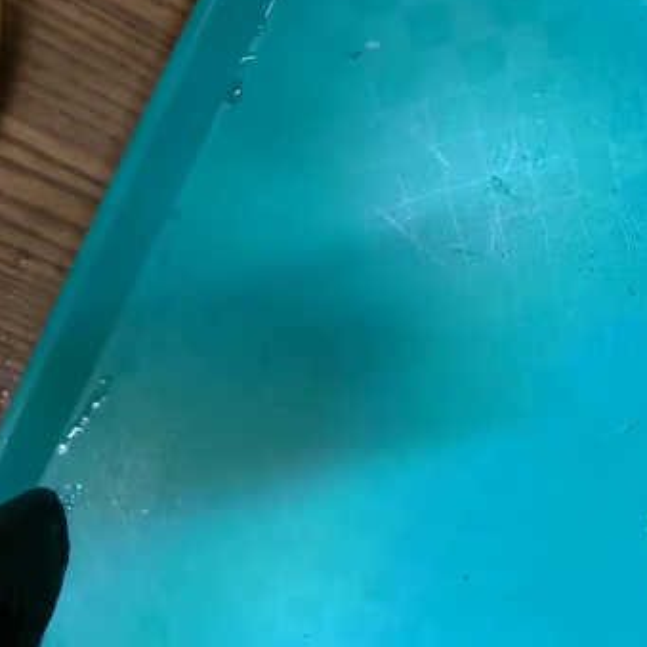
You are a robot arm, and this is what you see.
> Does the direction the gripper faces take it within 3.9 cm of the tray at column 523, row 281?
No.
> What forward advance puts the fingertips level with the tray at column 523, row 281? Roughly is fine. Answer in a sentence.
The forward distance from the fingertips along the approach axis to the tray at column 523, row 281 is 0.11 m.
